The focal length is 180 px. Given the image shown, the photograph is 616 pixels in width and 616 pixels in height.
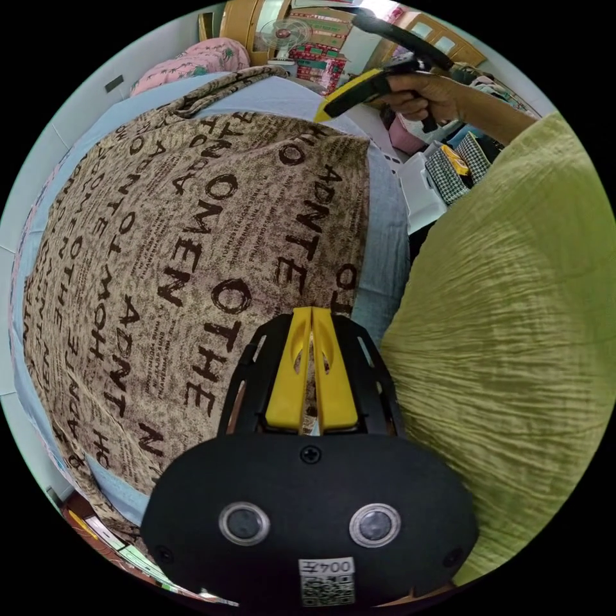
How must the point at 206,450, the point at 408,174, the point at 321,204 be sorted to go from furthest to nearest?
the point at 408,174 → the point at 321,204 → the point at 206,450

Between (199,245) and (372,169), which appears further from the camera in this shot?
(372,169)

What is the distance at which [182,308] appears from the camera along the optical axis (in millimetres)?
207

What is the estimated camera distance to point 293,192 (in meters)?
0.25

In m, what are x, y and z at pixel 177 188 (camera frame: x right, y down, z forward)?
(-0.216, -0.205, 0.208)

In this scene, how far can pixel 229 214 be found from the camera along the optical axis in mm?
226

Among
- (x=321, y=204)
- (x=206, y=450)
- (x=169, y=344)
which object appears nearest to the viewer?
(x=206, y=450)

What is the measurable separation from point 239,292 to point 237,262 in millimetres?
41

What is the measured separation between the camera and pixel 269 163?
239mm

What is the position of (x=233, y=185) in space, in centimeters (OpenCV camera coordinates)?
(-11.8, -20.0, 22.8)

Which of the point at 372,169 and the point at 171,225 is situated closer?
the point at 171,225

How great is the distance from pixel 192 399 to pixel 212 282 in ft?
0.53

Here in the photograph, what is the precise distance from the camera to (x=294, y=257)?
24.1 cm

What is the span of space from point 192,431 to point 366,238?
39.8cm

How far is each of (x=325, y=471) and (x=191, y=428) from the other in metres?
0.26

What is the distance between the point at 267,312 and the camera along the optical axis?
0.23 m

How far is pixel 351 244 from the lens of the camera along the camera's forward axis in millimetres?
261

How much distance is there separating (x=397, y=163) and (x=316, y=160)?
2466 mm

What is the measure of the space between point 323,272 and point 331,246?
0.04 m

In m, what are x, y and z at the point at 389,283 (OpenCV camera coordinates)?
(0.133, -0.049, 0.279)

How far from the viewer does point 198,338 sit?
21.0 cm

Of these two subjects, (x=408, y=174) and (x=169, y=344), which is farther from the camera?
(x=408, y=174)

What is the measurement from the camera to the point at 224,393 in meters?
0.21
